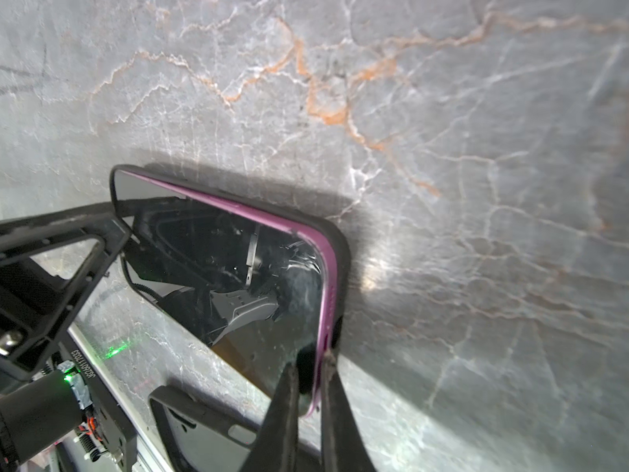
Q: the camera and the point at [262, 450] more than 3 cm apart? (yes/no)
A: Yes
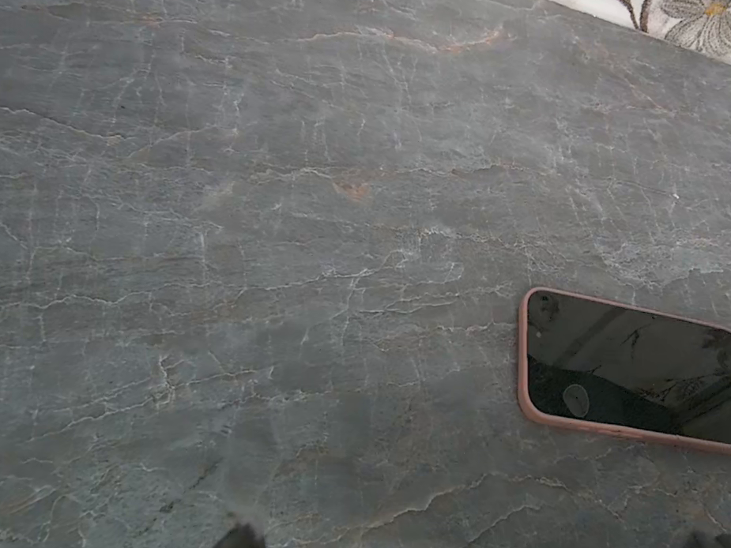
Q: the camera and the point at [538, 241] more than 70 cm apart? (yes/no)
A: No
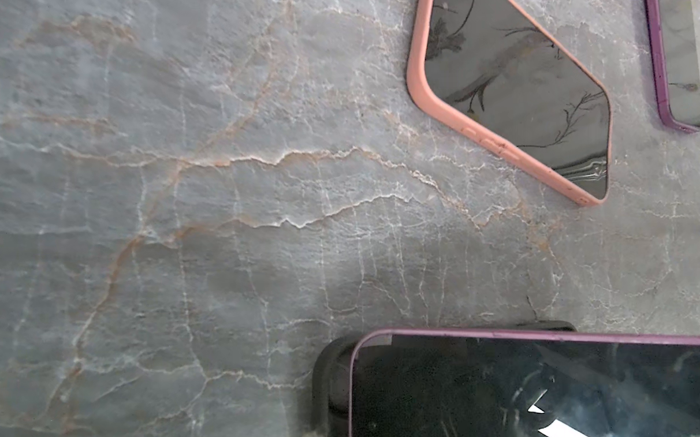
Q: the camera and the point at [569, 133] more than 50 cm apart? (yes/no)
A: No
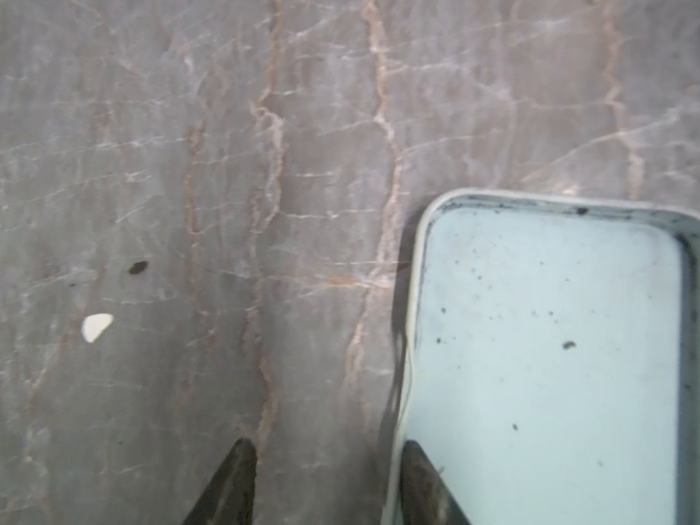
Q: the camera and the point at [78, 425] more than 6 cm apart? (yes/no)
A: Yes
